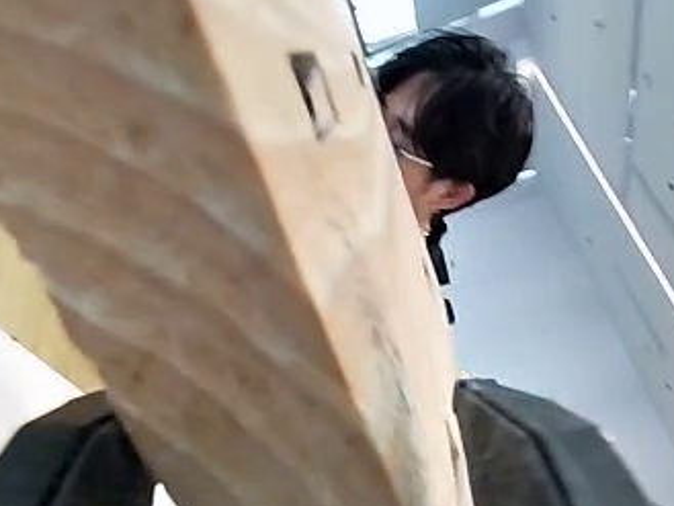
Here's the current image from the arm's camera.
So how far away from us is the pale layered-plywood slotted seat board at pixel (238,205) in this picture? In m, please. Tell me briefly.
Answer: Somewhere near 0.065 m.
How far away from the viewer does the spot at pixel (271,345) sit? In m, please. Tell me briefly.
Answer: Estimated at 0.068 m.
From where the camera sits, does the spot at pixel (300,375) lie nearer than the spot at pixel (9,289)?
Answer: Yes
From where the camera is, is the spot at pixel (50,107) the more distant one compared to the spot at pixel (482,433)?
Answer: No
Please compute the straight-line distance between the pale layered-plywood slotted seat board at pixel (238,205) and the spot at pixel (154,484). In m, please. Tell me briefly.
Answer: 0.044 m or so.
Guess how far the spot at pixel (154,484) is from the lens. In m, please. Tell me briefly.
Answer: Roughly 0.082 m from the viewpoint.
